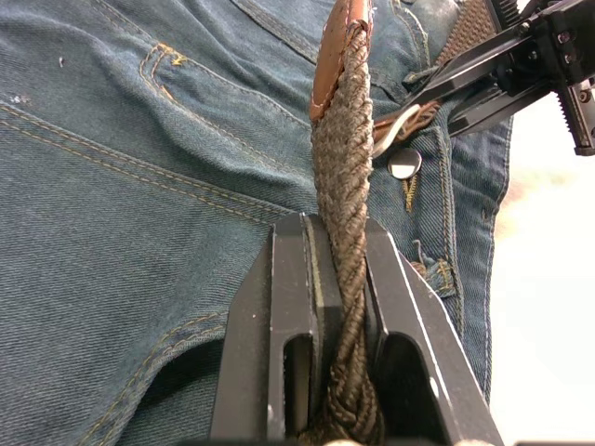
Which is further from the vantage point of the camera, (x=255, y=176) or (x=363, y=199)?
(x=255, y=176)

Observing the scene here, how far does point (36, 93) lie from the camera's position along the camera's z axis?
181 millimetres

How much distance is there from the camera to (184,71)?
0.21m

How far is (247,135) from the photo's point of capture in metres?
0.20

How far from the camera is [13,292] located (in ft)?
0.46

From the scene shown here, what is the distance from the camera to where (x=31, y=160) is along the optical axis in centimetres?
16.7

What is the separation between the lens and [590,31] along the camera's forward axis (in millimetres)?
166

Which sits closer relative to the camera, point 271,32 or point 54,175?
point 54,175

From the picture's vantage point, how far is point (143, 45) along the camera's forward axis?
21.0 cm

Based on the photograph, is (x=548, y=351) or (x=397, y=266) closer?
(x=397, y=266)

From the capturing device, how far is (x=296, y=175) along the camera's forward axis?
0.629 feet

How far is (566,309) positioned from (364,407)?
21.8 centimetres

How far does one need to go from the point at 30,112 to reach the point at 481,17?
0.26 metres

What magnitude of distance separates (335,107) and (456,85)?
0.15 meters

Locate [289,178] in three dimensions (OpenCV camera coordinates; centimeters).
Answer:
(-0.3, -2.2, 18.7)

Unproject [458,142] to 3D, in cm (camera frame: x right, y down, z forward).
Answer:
(10.3, -5.0, 22.9)

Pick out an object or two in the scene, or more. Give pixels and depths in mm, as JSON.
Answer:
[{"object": "fly button", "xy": [404, 164], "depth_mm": 202}, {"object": "braided belt", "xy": [343, 177], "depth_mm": 71}]

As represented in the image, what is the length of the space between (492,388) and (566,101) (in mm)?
149
